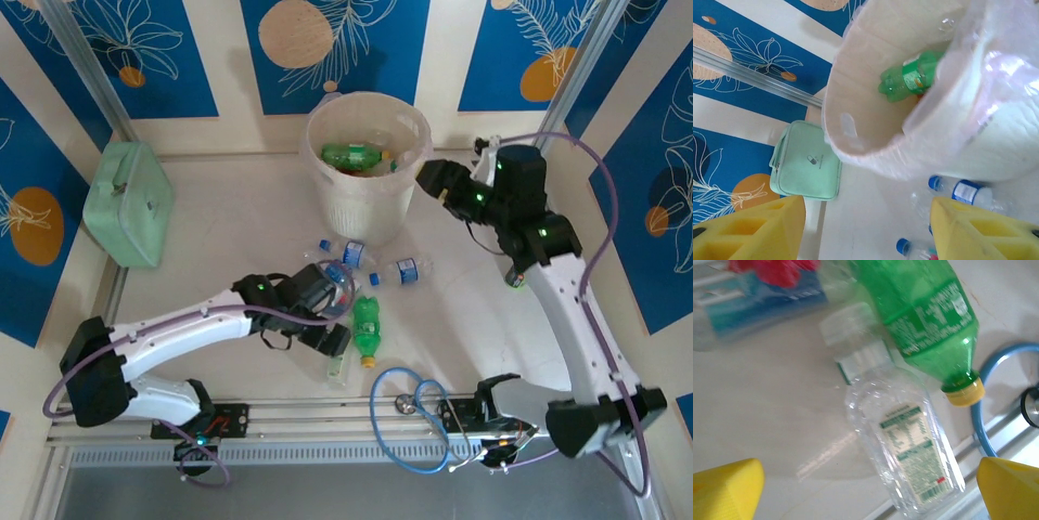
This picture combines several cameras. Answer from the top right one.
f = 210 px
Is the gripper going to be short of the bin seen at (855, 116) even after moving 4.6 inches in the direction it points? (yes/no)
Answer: Yes
